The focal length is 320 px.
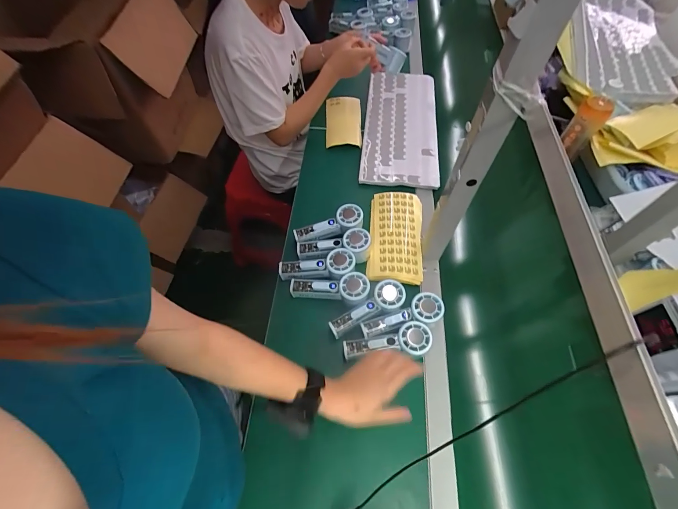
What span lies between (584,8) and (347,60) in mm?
698

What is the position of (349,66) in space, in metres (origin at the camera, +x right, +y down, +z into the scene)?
(0.026, -0.473, 0.811)

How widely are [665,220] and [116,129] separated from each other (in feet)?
4.714

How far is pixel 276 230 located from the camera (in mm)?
1532

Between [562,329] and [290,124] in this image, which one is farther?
[290,124]

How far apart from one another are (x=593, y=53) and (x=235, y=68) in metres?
0.909

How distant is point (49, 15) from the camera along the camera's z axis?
92.9 centimetres

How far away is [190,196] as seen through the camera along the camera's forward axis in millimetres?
1434

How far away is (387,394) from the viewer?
0.444m

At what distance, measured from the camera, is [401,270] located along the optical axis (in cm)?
66.1

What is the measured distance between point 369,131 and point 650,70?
70.7cm

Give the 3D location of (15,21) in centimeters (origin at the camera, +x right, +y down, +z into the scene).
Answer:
(-90.0, -64.7, 89.8)

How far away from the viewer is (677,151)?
2.367ft

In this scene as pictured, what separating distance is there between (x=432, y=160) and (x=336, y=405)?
660 millimetres

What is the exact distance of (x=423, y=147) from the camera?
0.874 metres

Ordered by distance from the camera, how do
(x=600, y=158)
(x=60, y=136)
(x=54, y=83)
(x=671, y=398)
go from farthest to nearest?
(x=54, y=83), (x=60, y=136), (x=600, y=158), (x=671, y=398)

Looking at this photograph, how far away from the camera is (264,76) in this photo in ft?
2.441

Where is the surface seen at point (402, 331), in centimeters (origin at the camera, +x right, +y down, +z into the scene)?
(11.1, 13.5, 56.9)

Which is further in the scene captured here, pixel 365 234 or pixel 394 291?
pixel 365 234

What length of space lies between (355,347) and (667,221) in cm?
55.4

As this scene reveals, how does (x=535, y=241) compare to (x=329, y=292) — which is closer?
(x=329, y=292)

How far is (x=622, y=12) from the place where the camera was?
0.933 meters

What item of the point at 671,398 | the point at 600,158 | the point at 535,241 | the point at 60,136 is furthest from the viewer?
the point at 535,241
